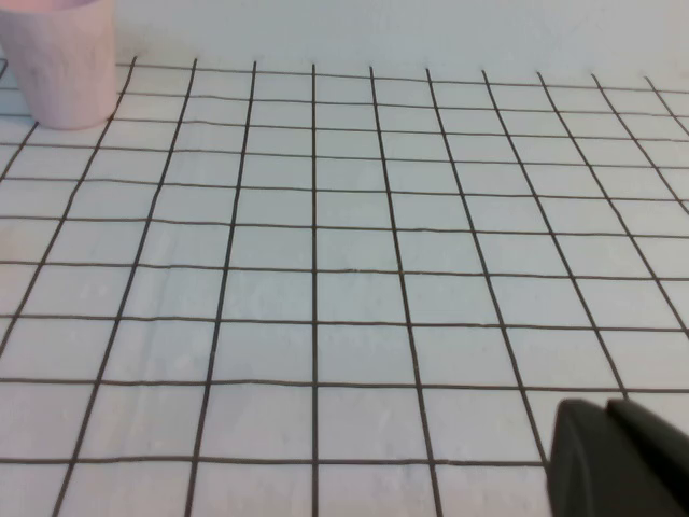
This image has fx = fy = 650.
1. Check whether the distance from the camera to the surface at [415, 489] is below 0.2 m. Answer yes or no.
No
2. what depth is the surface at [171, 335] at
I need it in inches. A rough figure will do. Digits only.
12
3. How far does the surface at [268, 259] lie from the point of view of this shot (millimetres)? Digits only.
363
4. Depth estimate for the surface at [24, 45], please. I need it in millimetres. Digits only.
415
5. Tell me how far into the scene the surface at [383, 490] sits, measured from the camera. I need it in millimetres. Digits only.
267
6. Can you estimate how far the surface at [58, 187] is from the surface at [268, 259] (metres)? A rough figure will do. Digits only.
0.14
